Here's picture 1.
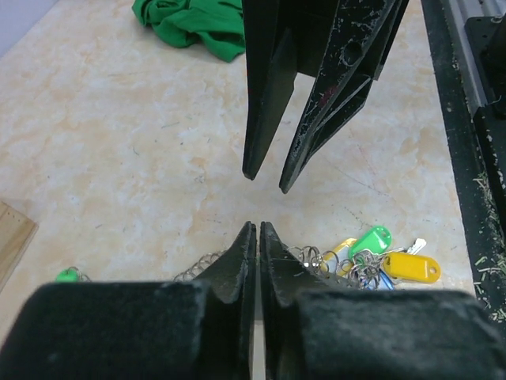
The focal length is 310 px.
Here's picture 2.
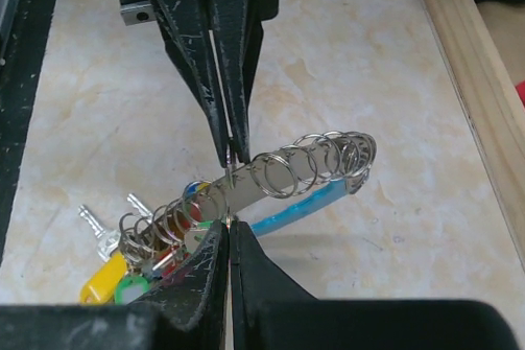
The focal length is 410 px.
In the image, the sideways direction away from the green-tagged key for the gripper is right.
